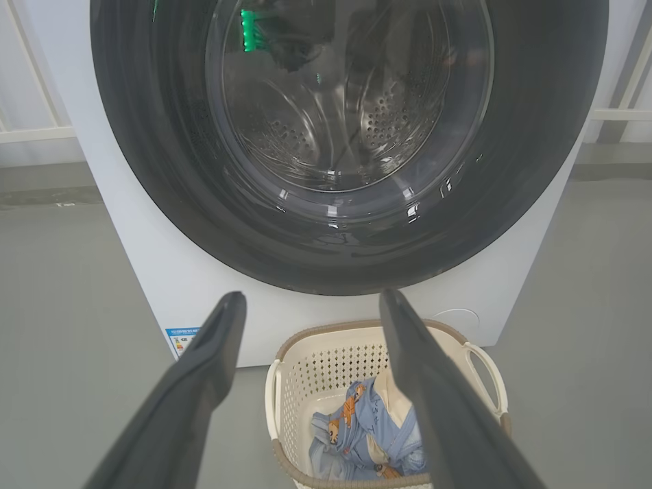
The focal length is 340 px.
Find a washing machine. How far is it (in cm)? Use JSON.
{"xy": [330, 141], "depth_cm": 42.8}
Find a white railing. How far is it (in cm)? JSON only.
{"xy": [9, 134], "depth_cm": 99.1}
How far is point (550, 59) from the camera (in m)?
0.308
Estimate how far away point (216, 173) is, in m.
0.377
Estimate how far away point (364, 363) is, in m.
0.549
